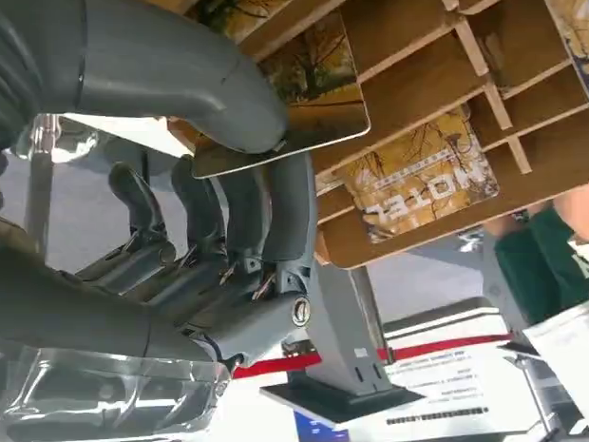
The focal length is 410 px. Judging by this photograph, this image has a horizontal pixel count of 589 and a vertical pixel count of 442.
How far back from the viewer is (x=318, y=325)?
1.249 m

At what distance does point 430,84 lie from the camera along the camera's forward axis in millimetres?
152

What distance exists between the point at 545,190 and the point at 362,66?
0.309 feet

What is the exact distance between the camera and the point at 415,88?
6.09 inches

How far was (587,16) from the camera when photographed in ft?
0.415

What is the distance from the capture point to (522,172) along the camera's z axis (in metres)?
0.174

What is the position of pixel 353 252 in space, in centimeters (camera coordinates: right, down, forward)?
(2.9, 1.5, 20.2)

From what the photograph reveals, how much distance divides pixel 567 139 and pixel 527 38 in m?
0.049

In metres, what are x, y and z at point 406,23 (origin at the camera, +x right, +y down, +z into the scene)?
(0.036, -0.064, 0.135)

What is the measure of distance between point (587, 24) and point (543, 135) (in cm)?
5.3

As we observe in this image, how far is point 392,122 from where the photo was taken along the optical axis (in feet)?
0.508

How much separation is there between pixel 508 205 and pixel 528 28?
0.227ft

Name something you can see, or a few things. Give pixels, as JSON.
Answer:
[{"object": "card", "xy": [296, 108]}]

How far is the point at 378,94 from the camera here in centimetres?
16.3

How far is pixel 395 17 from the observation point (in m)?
0.137
